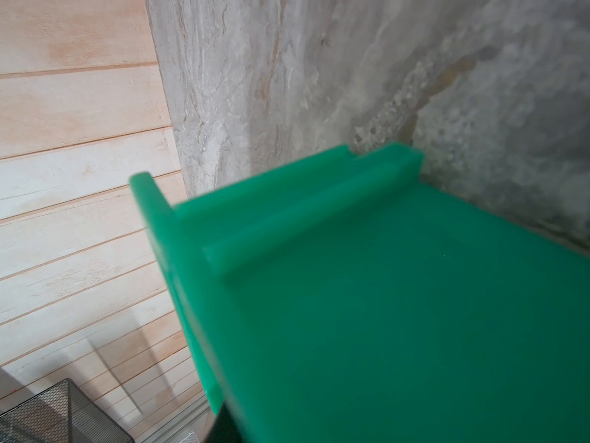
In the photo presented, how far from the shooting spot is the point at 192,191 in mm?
326

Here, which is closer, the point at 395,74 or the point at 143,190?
the point at 143,190

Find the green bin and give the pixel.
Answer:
(391, 307)

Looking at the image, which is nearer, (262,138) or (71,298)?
(262,138)

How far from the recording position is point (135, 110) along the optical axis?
292 mm

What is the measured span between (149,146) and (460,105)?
1.184 feet

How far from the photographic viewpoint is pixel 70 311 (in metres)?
0.365

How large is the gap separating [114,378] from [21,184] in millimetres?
434

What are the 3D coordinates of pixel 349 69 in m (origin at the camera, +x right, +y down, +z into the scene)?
(0.019, -0.051, 0.090)

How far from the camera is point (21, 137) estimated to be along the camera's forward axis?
0.780 ft

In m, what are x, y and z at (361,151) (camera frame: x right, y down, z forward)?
(0.025, -0.025, 0.098)

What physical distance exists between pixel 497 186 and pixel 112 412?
790 mm

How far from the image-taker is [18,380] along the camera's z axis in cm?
36.4

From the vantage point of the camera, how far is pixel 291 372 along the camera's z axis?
35mm

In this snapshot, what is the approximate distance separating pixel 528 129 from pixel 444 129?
17mm

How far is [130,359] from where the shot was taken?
19.52 inches

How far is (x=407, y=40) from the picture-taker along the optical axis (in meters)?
0.073

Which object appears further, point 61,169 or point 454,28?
point 61,169
